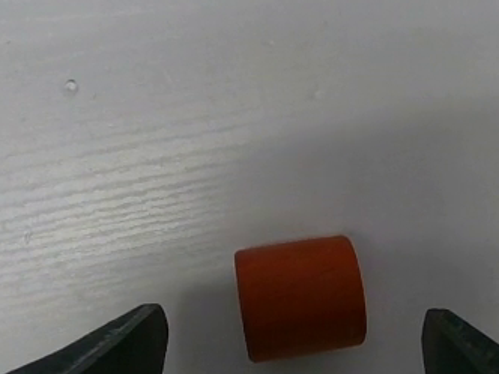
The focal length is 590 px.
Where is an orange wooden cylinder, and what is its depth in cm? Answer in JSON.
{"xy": [301, 296], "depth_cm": 13.9}
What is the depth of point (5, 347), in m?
0.157
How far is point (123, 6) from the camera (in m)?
0.153
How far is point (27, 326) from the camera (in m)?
0.157
